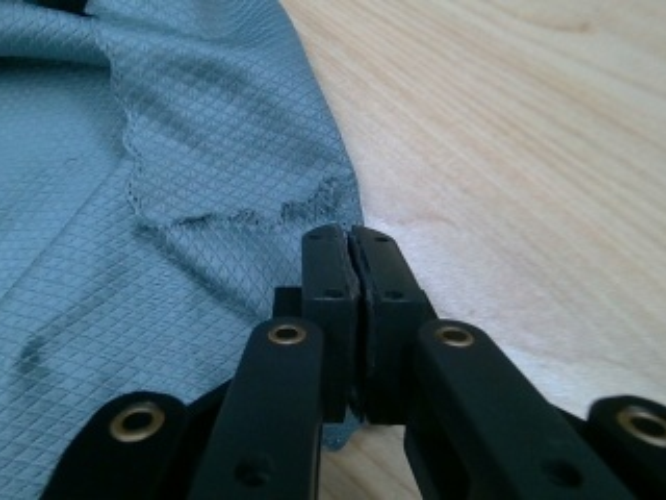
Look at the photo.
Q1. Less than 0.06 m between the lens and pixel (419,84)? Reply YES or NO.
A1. NO

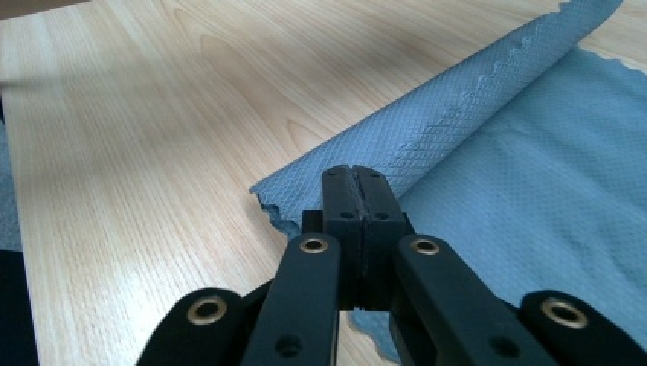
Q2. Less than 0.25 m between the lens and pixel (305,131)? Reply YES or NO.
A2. YES

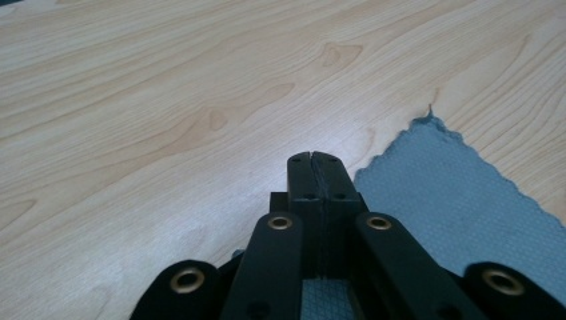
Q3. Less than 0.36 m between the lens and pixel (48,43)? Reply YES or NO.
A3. YES

